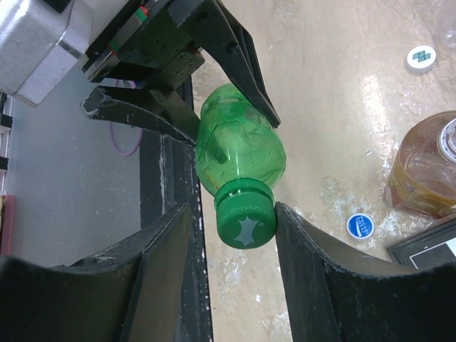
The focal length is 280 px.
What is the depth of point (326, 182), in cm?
35.1
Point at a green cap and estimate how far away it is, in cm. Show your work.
Position in the image: (244, 201)
Edges: (241, 179), (249, 247)
Apparent span = √((249 − 241)² + (247 − 179)²) = 68 px
Actual span ≈ 3.4 cm
Depth = focal length × actual span ÷ apparent span = 280 × 3.4 ÷ 68 = 14.0 cm
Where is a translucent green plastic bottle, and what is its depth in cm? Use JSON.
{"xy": [241, 158], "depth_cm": 15.7}
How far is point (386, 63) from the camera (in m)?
0.348
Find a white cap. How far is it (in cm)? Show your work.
Position in the image: (422, 57)
Edges: (421, 45), (421, 73)
Apparent span = 73 − 45 = 28 px
Actual span ≈ 3.3 cm
Depth = focal length × actual span ÷ apparent span = 280 × 3.3 ÷ 28 = 33.0 cm
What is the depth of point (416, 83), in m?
0.329
